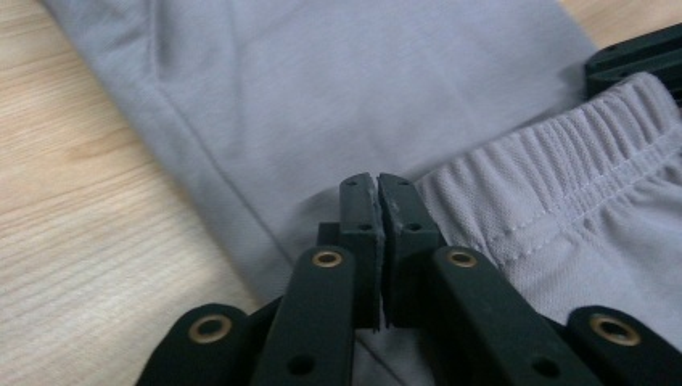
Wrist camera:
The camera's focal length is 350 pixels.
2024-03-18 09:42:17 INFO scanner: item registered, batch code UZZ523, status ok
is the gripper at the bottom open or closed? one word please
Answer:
closed
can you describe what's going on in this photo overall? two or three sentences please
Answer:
a grey piece of clothing with a gathered elastic waistband is lying on a light wooden surface. a black gripper with brass-coloured rings at its joints reaches in from the bottom, its fingertips over the fabric. part of another black mechanical piece shows at the right edge.
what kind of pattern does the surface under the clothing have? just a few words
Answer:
light wood grain
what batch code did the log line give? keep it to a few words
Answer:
UZZ523
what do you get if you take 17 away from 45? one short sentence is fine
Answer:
45 minus 17 is 28.
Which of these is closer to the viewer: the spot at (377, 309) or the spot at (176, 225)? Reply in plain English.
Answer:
The nearer to the camera, of the spot at (377, 309) and the spot at (176, 225), is the spot at (377, 309).
